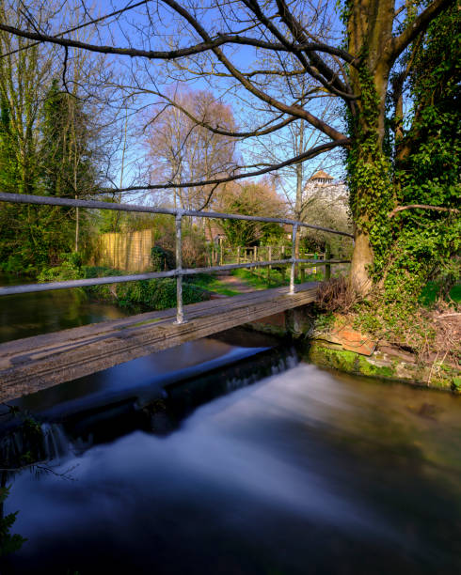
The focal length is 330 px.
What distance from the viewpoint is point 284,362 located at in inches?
217

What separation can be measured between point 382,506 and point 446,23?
667 cm

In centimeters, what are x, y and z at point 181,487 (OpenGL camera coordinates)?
(-45, -183, -303)

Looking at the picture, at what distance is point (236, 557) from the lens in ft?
7.76

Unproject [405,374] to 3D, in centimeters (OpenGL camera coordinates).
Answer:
(253, -126, -477)

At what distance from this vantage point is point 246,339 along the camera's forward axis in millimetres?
6434

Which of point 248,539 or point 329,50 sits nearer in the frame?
point 248,539

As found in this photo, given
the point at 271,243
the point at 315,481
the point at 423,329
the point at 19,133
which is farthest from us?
the point at 271,243

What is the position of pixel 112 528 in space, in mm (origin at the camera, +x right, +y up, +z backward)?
(-910, -1859, -2547)

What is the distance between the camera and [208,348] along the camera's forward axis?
611 centimetres

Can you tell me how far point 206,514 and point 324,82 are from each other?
5790 millimetres

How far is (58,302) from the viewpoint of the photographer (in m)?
11.1

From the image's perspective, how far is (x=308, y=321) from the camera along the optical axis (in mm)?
5996

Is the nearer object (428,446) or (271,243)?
(428,446)

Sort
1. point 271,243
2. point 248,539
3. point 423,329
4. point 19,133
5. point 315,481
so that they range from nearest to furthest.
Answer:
point 248,539, point 315,481, point 423,329, point 19,133, point 271,243

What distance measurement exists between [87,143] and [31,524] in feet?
52.9

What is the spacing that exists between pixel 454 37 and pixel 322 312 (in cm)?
455

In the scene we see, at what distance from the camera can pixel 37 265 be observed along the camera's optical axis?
15547 mm

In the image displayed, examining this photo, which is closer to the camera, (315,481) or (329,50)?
(315,481)

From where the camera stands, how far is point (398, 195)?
5609mm

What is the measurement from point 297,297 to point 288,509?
10.0ft

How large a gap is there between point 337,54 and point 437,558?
5918 mm

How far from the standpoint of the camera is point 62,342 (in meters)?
2.66
